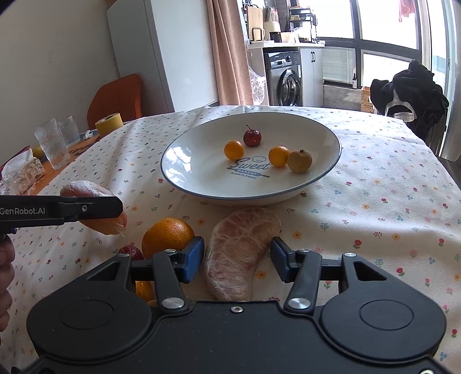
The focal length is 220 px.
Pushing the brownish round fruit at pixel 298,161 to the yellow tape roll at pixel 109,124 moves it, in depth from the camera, farther
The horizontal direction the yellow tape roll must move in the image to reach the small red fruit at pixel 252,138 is right.
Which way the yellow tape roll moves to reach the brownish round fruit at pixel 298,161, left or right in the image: right.
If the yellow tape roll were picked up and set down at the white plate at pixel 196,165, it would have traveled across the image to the right.
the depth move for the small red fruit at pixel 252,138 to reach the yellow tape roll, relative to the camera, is farther
